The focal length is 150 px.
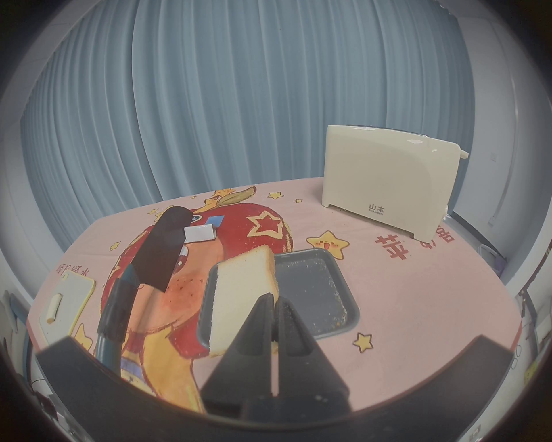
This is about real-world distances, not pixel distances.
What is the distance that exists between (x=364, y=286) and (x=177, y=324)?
22.0 centimetres

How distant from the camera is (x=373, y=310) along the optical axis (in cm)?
12.6

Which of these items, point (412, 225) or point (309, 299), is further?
point (412, 225)

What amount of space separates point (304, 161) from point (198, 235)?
834 mm

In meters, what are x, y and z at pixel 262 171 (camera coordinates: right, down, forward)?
(-0.083, -0.316, 0.914)

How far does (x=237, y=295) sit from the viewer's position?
9.8 cm

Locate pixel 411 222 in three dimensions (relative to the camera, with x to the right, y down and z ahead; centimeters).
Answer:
(21.9, 0.2, 19.0)

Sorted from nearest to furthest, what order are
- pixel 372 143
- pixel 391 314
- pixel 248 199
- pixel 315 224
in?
1. pixel 391 314
2. pixel 372 143
3. pixel 315 224
4. pixel 248 199

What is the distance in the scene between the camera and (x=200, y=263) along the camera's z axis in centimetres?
20.6

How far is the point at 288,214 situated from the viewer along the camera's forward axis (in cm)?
29.4

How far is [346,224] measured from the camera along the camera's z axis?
0.25 metres

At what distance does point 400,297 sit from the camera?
0.13 m

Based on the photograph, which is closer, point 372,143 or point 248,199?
point 372,143

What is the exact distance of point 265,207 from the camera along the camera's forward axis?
1.070 feet

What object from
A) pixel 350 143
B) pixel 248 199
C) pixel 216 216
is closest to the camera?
pixel 350 143

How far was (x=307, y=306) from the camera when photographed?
0.14 m

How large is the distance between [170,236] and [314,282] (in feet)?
0.71

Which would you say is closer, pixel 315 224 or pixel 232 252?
pixel 232 252

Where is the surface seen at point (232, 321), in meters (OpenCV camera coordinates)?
(-0.028, 0.066, 0.085)

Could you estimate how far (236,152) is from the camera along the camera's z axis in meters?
0.84

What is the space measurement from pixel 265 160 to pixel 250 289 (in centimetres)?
88.7

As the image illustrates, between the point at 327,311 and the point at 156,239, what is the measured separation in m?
0.23

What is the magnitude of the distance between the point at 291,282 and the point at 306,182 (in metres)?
0.32
